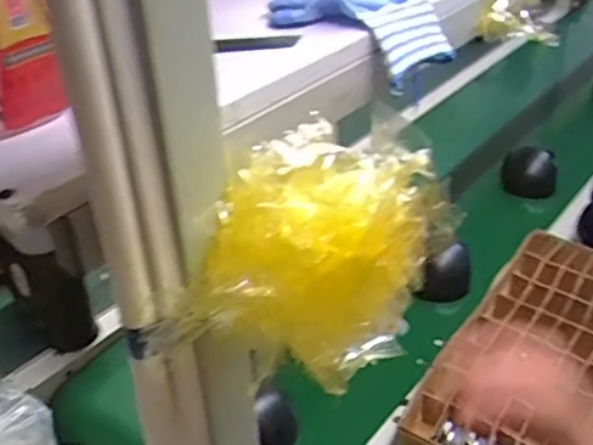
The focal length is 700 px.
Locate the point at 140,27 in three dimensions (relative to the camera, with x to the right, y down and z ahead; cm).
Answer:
(-6.9, -8.7, 31.8)

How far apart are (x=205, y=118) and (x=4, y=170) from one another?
11.7 centimetres

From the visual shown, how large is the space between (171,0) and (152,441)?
28.7cm

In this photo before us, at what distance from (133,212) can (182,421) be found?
0.552ft

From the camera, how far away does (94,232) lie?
37.1 centimetres

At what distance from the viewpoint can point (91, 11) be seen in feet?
1.00

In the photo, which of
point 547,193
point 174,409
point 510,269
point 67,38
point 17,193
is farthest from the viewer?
point 547,193

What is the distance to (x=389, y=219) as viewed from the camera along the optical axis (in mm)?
343

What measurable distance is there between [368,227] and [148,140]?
115 millimetres

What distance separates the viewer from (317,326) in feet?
1.18

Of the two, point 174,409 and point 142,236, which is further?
point 174,409

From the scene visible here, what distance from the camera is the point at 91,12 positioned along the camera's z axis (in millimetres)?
306

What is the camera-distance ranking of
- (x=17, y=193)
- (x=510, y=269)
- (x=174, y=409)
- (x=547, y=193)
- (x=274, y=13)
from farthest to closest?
(x=547, y=193) > (x=510, y=269) > (x=274, y=13) > (x=174, y=409) > (x=17, y=193)

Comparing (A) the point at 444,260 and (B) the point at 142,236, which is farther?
(A) the point at 444,260

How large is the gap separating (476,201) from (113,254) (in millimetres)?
1121

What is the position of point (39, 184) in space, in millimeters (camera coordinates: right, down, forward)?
(-126, -19, 351)

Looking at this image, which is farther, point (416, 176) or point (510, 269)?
point (510, 269)

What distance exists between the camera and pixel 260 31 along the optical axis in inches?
22.19

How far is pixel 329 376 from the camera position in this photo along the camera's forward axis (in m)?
0.40

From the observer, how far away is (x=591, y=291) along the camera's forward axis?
948mm

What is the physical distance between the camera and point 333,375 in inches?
15.85

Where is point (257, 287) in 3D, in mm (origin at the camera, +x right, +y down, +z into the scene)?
(-20, 33, 353)

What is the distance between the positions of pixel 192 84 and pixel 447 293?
0.75 m
